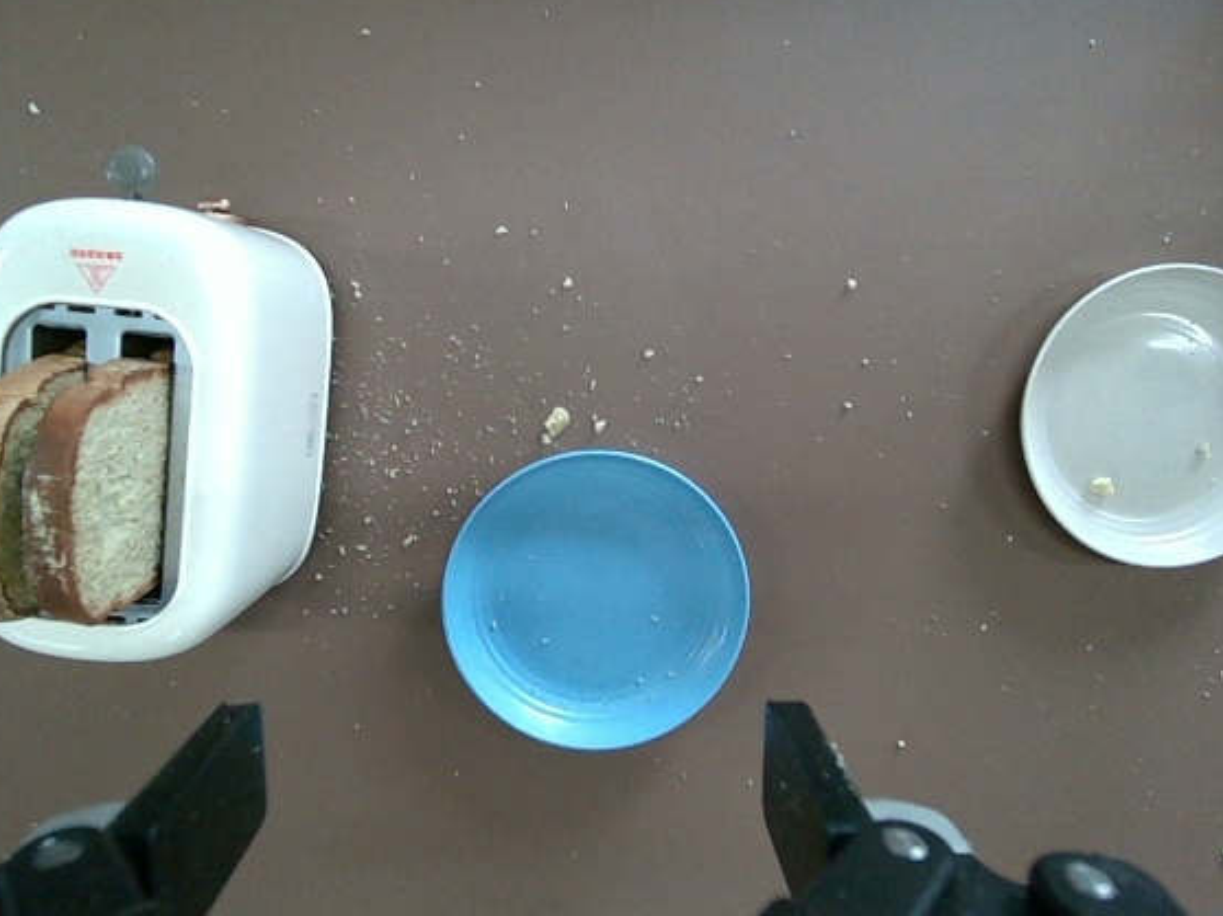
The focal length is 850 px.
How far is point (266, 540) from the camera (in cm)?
45.7
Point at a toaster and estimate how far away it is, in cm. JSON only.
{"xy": [128, 279], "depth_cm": 38.8}
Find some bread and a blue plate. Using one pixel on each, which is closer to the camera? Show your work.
Bread: pixel (93, 487), depth ~ 34.3 cm
Blue plate: pixel (595, 592), depth ~ 56.4 cm
Comparison: 34.3 < 56.4
Answer: bread
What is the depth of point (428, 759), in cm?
57.6
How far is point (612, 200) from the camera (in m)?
0.549
